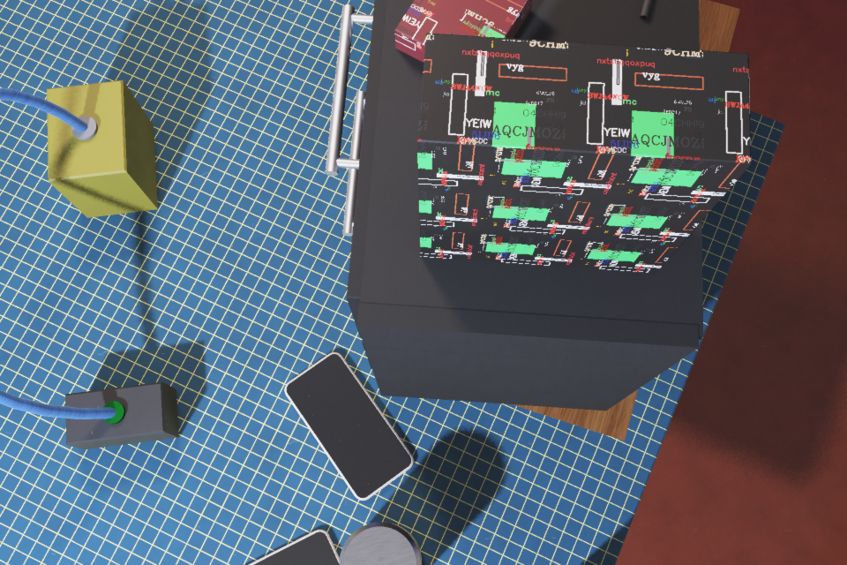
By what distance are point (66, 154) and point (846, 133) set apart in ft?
5.471

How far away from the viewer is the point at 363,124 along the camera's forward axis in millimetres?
698

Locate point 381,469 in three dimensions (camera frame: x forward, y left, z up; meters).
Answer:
(0.935, 0.043, -0.193)

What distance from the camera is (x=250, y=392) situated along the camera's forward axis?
96.5 cm

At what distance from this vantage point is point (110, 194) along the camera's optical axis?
96.3 cm

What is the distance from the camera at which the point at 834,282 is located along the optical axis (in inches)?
73.95

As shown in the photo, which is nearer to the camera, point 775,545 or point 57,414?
point 57,414

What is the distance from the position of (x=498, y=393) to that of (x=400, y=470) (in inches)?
5.37

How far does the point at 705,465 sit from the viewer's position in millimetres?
1781

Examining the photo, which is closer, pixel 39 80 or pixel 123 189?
pixel 123 189

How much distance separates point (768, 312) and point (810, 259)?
0.151 metres

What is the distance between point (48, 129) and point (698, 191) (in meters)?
0.693

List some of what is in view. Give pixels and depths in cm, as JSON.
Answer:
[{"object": "phone", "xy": [348, 425], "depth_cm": 94.7}]

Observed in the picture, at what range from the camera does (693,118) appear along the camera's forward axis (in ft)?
1.509

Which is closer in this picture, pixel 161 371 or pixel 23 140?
pixel 161 371

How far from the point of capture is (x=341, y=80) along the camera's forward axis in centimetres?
78.0

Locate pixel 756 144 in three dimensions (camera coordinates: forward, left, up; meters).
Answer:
(1.038, -0.382, 0.158)

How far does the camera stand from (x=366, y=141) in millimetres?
694
